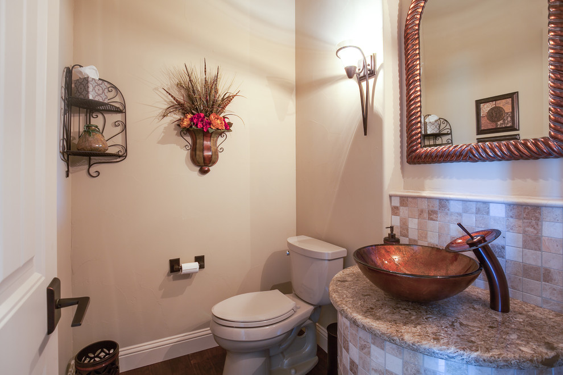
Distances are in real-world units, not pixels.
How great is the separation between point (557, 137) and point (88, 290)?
2293 millimetres

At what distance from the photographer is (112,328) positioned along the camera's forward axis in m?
1.62

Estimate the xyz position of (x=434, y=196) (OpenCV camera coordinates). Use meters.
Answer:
(0.68, 0.04, 1.16)

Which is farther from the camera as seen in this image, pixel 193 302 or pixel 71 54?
pixel 193 302

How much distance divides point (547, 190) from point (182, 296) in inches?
77.4

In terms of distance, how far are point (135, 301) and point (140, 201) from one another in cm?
64

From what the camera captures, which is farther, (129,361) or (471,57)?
(129,361)

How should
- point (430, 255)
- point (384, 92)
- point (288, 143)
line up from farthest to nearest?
1. point (288, 143)
2. point (384, 92)
3. point (430, 255)

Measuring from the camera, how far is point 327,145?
72.7 inches

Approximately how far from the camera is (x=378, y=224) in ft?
4.65

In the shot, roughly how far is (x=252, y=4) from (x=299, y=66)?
0.59m

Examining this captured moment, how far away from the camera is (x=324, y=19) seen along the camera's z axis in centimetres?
188

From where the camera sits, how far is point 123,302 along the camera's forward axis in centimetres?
165

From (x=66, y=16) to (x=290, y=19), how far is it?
157 centimetres

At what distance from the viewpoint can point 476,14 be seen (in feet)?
3.44

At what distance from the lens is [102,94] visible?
1.46 m

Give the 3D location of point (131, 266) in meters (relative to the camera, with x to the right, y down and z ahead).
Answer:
(-0.95, 0.50, 1.67)

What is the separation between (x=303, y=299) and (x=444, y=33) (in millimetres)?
1591

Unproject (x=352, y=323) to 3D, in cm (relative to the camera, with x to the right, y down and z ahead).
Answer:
(22, 42, 82)

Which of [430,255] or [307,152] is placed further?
[307,152]

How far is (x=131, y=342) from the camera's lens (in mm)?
1660

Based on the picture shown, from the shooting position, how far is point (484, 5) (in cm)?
102

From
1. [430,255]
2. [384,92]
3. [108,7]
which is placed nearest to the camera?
[430,255]
